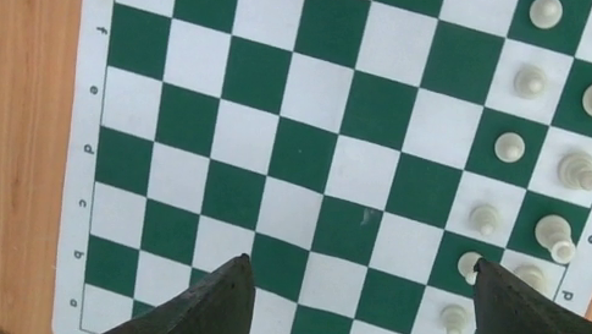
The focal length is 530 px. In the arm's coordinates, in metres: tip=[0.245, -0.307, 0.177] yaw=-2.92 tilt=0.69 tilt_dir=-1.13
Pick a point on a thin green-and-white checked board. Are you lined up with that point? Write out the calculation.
Thin green-and-white checked board: pixel (310, 39)
Where the gripper would land if it went straight down: (414, 176)
Offset right in the picture ~ -0.060 m
Offset up in the picture ~ 0.076 m
Picture right, in the arm's axes = (cos(yaw), sin(yaw)) = (cos(-2.92), sin(-2.92)) = (-0.976, -0.220)
Picture up, in the arm's axes = (-sin(yaw), cos(yaw)) = (0.220, -0.976)
Move = offset right * picture right + offset up * picture up = -0.060 * (-0.976, -0.220) + 0.076 * (0.220, -0.976) = (0.075, -0.061) m
Goal = tip + move = (0.245, -0.307) + (0.075, -0.061) = (0.320, -0.368) m
Length of the move = sqrt(0.075**2 + (-0.061)**2) = 0.097 m
Lined up (within 0.02 m)? 0.097 >= 0.02, so no
